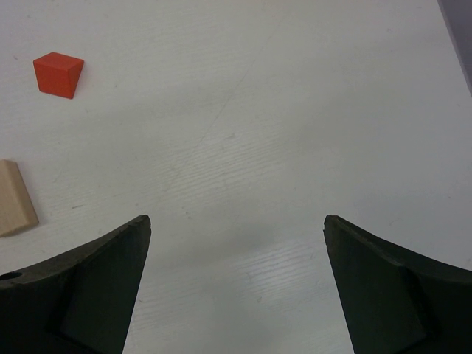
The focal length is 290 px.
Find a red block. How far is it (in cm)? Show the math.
Location: (57, 70)
Opposite edges: (50, 93), (60, 54)
Span in pixels = sqrt((60 - 50)^2 + (93 - 54)^2) = 40 px
Actual span: about 3.4 cm
Depth = focal length * actual span / span in pixels = 290 * 3.4 / 40 = 24.6 cm
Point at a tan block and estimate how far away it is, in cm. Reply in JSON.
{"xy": [18, 217], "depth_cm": 23.1}
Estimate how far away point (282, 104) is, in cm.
26.7
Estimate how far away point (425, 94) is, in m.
0.28
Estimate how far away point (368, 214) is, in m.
0.26
